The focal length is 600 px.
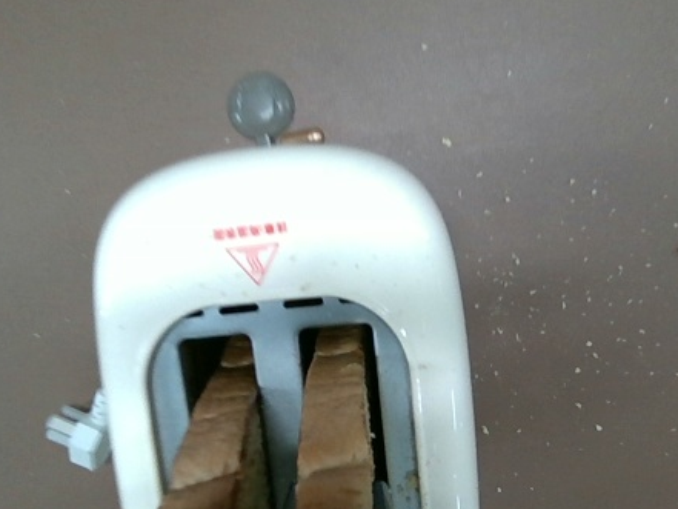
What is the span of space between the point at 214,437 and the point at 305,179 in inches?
3.35

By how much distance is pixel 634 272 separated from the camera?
342mm

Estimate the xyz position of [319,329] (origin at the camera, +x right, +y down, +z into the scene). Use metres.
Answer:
(-0.007, 0.026, 0.207)

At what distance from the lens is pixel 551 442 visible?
13.97 inches

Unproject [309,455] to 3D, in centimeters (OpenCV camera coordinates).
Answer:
(-0.7, 5.0, 14.4)

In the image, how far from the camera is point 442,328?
195 millimetres

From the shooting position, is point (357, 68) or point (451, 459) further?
point (357, 68)

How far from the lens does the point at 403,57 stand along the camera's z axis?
343 millimetres

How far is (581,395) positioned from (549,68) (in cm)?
19.5

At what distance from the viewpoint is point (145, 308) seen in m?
0.200

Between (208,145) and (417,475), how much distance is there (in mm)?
233

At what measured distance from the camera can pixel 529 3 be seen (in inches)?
13.19

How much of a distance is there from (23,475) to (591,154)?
0.403 meters

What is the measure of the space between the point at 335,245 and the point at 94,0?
0.832 feet

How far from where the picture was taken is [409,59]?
1.124 feet

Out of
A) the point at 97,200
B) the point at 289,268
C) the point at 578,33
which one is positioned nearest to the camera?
the point at 289,268

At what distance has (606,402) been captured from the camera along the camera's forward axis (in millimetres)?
350

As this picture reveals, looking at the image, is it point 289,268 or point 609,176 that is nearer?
point 289,268

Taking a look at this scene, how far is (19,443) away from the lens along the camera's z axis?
0.381 meters

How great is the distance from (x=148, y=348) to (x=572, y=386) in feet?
0.851

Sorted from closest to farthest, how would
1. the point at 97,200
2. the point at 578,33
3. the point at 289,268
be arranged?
the point at 289,268 → the point at 578,33 → the point at 97,200

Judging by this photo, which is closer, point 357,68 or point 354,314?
point 354,314

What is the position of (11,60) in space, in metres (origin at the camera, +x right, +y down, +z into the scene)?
(-0.188, -0.111, 0.360)
